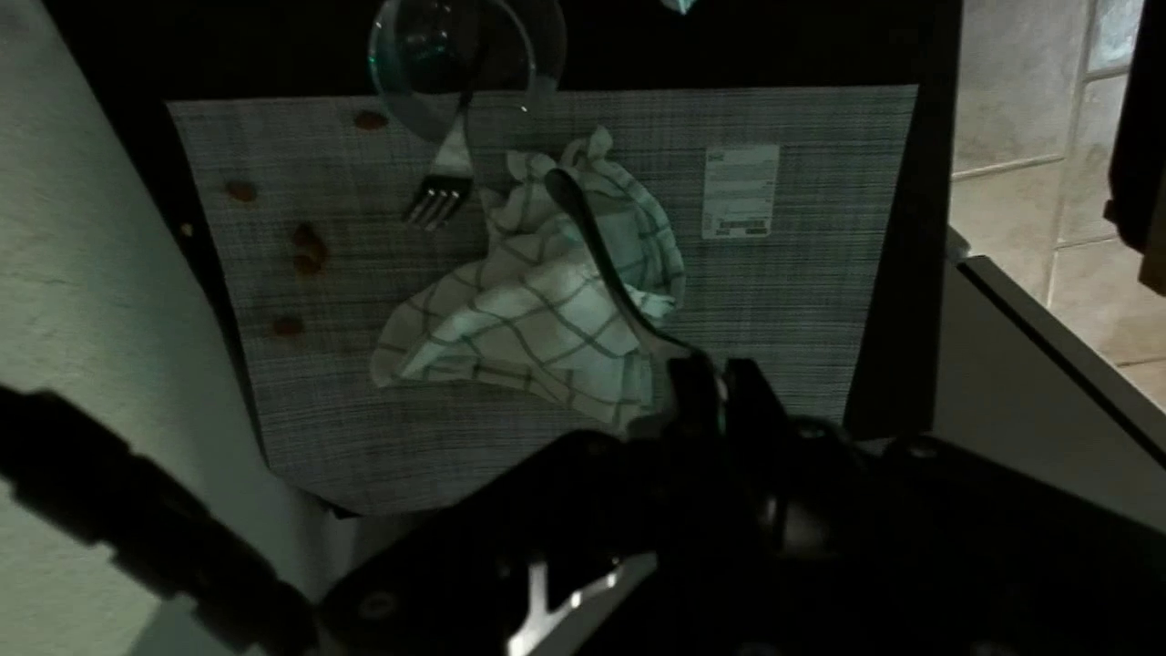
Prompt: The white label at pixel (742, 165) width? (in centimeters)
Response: around 4.4 centimeters

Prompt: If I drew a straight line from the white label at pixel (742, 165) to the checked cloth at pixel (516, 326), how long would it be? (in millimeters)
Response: around 172 millimeters

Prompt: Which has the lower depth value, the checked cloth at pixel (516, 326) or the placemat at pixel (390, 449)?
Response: the checked cloth

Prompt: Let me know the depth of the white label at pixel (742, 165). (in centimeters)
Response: around 41.5 centimeters

